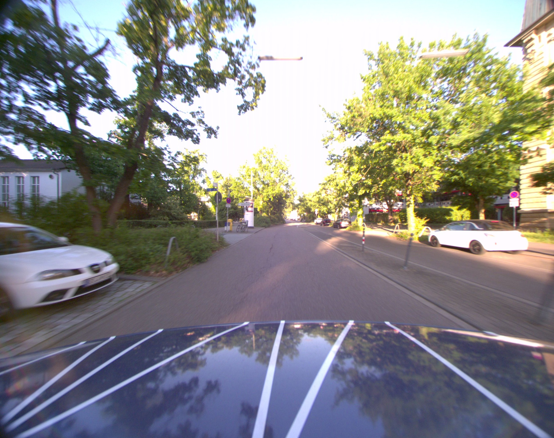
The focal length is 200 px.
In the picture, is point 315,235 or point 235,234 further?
point 235,234

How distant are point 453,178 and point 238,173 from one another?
31258 millimetres

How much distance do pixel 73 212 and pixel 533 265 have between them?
1641 centimetres

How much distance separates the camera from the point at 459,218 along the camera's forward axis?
77.8 feet

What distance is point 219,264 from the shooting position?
7.66m

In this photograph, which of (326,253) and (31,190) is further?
(31,190)

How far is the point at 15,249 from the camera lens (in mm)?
3768

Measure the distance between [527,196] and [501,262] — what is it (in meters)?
15.0

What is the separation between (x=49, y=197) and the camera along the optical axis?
78.7 feet

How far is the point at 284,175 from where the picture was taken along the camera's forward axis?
1547 inches

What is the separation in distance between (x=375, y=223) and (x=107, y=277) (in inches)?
1665

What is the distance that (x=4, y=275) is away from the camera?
3107mm

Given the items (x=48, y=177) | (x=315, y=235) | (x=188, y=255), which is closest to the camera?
(x=188, y=255)

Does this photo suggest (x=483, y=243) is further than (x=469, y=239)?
No

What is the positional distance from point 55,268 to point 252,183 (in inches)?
1351

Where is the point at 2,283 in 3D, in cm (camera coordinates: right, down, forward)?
(-394, 93, 304)

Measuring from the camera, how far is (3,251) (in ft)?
14.4

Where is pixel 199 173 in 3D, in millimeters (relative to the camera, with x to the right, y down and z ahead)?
(-27704, -16338, 73879)

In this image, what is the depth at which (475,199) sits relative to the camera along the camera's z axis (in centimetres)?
1568

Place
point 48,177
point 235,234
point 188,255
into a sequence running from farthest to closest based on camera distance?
1. point 48,177
2. point 235,234
3. point 188,255

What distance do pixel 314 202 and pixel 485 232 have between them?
44.0 metres

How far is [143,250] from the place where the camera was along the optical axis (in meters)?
6.57

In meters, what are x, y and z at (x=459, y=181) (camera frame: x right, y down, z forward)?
(14.06, -2.89, 15.19)
